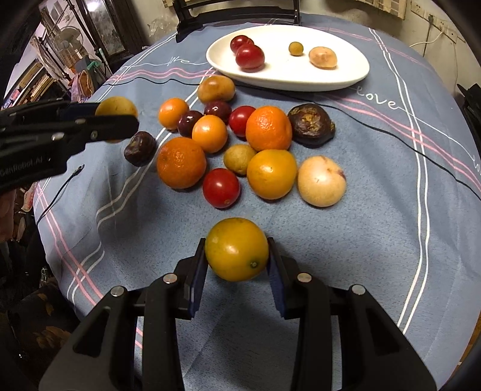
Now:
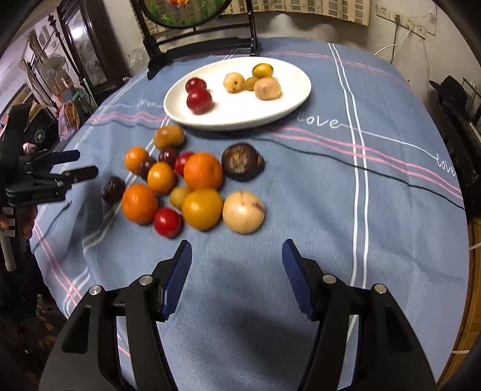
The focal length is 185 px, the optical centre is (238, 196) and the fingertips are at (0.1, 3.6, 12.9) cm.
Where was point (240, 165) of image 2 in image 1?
[314, 127]
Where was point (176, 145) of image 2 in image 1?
[226, 99]
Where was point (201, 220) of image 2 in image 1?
[276, 185]
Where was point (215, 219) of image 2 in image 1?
[289, 187]
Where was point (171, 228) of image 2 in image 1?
[229, 195]
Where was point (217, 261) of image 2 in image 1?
[289, 240]
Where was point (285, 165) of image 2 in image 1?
[355, 136]
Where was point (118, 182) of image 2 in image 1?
[148, 138]
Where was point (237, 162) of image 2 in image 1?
[309, 123]
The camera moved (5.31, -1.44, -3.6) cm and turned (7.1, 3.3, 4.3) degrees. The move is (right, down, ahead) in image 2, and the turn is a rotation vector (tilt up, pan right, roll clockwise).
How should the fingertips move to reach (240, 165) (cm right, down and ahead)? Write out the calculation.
Same point in image 1: (314, 127)
Lens distortion: too large to triangulate
Estimated depth ≈ 19.6 cm
Right of the camera = (x − centre x) × depth ÷ focal length = (240 − 238) × 19.6 ÷ 185 = 0.2 cm
Down from the camera = (y − centre y) × depth ÷ focal length = (165 − 196) × 19.6 ÷ 185 = -3.3 cm
Offset = (right, down, depth) − fingertips = (0.2, -3.3, 19.6) − (0.1, 3.6, 12.9) = (0.1, -6.9, 6.7) cm
If I closed now, would that point be between the fingertips? no
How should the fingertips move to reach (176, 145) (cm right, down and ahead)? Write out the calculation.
Same point in image 1: (226, 99)
Lens distortion: too large to triangulate
Estimated depth ≈ 23.9 cm
Right of the camera ≈ -8.5 cm
Down from the camera ≈ -7.1 cm
Offset = (right, down, depth) − fingertips = (-8.5, -7.1, 23.9) − (0.1, 3.6, 12.9) = (-8.6, -10.7, 11.0) cm
If I closed now, would that point be between the fingertips? no
